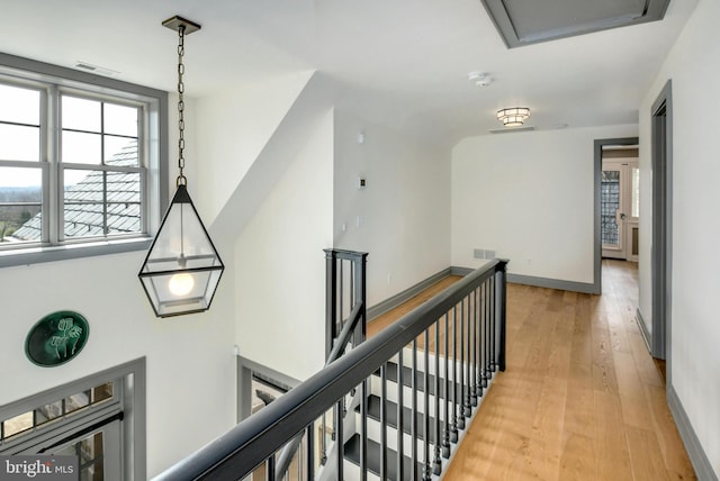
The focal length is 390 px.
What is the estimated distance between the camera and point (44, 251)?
3.22m

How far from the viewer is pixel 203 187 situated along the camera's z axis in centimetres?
409

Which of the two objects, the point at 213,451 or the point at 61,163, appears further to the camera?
the point at 61,163

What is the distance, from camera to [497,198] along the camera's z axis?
6.12 metres

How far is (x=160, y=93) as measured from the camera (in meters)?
3.78

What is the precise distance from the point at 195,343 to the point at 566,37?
4.31m

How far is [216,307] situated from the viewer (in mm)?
4465

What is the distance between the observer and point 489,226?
20.4 feet

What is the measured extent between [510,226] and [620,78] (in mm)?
3044

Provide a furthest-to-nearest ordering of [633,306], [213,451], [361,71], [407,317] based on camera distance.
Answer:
1. [633,306]
2. [361,71]
3. [407,317]
4. [213,451]

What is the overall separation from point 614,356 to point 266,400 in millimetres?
3843

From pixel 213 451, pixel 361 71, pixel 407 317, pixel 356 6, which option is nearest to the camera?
pixel 213 451

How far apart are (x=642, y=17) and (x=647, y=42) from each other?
478mm

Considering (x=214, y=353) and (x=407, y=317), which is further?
(x=214, y=353)

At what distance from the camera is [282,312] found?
4.22m

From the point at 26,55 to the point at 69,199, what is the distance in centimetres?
118

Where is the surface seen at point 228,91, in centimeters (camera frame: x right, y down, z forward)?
(-126, -143, 376)

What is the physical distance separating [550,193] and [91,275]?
569cm

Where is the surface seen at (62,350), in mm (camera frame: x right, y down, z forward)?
(-2505, 924, 3309)

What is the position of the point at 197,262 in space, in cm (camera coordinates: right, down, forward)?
(-101, 14, 244)

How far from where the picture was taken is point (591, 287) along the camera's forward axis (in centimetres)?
553

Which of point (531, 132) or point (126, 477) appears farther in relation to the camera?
point (531, 132)

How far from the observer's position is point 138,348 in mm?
3812
